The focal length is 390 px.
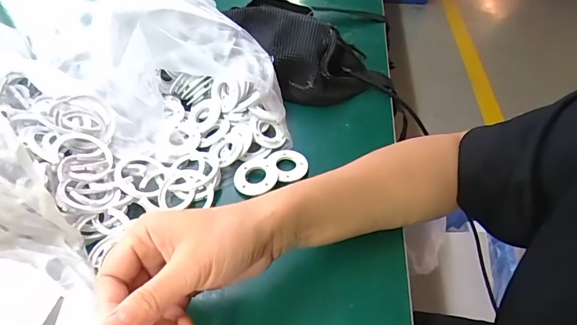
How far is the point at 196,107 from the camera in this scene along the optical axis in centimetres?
46.9

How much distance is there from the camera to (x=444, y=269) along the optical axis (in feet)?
3.476

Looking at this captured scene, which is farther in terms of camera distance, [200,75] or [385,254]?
[200,75]

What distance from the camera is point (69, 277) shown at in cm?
27.2

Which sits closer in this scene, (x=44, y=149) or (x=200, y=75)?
(x=44, y=149)

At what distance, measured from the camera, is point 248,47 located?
1.520 ft

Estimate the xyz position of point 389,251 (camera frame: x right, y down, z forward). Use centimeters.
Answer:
(8.9, 7.8, 33.8)

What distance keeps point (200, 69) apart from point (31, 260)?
0.263m

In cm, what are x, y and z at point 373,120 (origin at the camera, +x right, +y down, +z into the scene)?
(10.8, -5.3, 49.0)

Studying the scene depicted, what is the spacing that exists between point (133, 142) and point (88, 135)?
46mm

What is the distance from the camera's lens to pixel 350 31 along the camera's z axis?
663mm

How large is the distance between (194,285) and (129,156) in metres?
0.220

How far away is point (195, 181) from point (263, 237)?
151mm

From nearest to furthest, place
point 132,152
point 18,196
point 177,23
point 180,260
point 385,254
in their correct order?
point 180,260, point 18,196, point 385,254, point 132,152, point 177,23

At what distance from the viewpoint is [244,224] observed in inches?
9.65

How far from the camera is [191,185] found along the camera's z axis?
0.378 meters

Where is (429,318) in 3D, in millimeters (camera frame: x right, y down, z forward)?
(180, 198, 489)

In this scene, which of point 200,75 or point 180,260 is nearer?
point 180,260

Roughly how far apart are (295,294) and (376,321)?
0.067 meters

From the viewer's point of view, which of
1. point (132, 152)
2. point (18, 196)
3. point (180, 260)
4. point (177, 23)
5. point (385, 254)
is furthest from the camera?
point (177, 23)

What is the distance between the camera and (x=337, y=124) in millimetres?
482

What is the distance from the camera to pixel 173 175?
387 millimetres

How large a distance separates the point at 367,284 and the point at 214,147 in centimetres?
21.4
